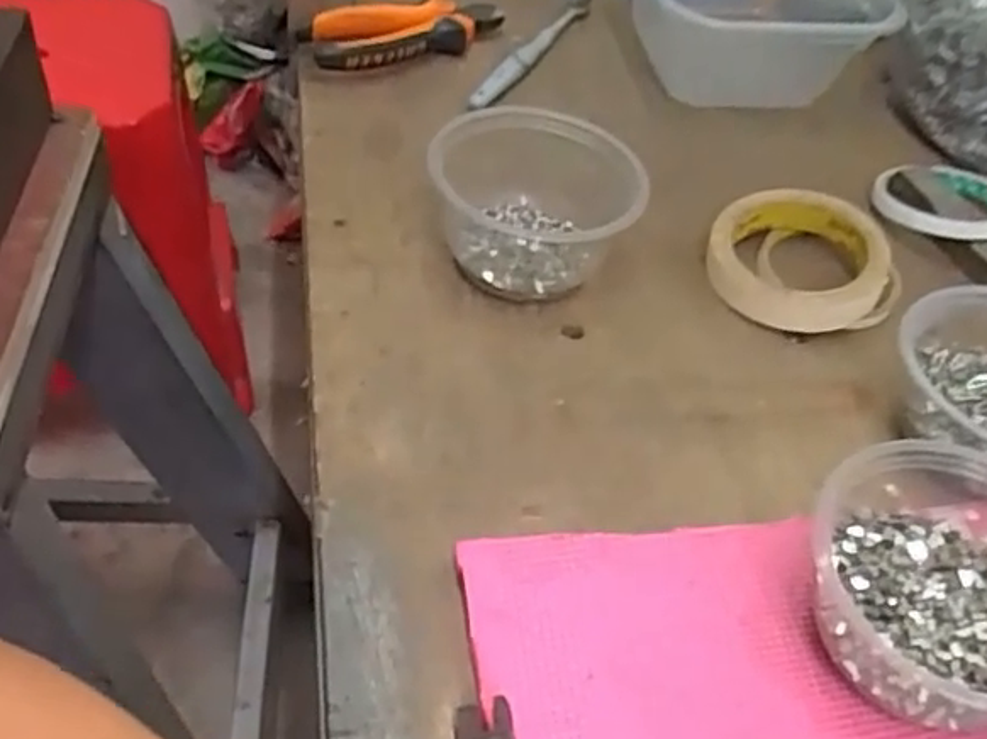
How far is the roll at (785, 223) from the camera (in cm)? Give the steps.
Opposite edges: (705, 269), (897, 269)
Physical size ≈ 11.1 cm
Size in pixels = 897 - 705 = 192 px
Focal length ≈ 1000 px
Depth = focal length · physical size / size in pixels = 1000 · 11.1 / 192 = 57.8 cm
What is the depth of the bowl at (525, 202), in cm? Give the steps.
Opposite edges: (432, 185), (650, 185)
Physical size ≈ 12.1 cm
Size in pixels = 650 - 432 = 218 px
Depth = focal length · physical size / size in pixels = 1000 · 12.1 / 218 = 55.5 cm
